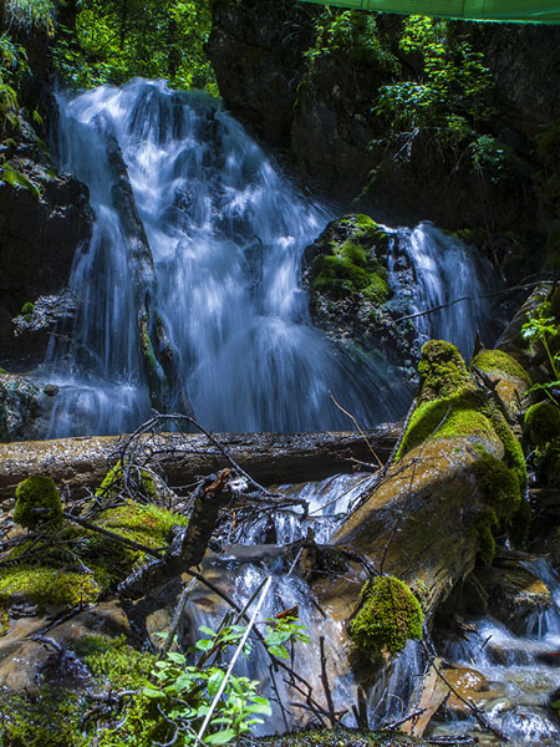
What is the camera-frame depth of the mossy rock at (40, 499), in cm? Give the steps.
Edges: (37, 474), (37, 529)
Real span across the line of sight: about 21.9 cm
Apparent span = 529 - 474 = 55 px
Focal length: about 580 px
Depth = focal length * real span / apparent span = 580 * 21.9 / 55 = 230.9 cm
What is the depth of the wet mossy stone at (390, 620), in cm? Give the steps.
Edges: (385, 575), (386, 654)
Real span across the line of sight: about 29.8 cm
Apparent span = sqrt((386 - 385)^2 + (654 - 575)^2) = 79 px
Depth = focal length * real span / apparent span = 580 * 29.8 / 79 = 218.8 cm
